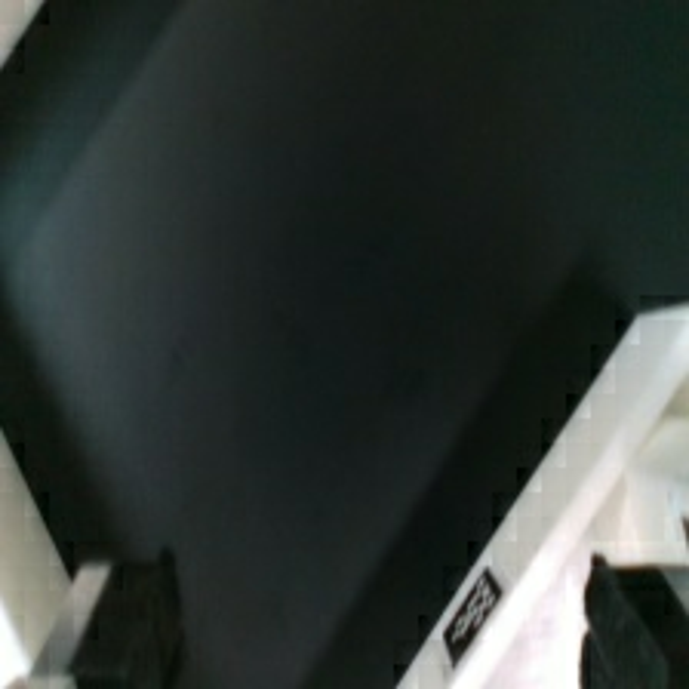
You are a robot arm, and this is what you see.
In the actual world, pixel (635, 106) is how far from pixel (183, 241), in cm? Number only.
16.3
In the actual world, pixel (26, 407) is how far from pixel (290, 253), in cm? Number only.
9.9
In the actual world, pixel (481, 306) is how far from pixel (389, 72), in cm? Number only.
5.8
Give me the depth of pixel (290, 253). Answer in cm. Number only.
17.3
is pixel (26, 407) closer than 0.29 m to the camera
Yes.
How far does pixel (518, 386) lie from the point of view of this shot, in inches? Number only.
6.7
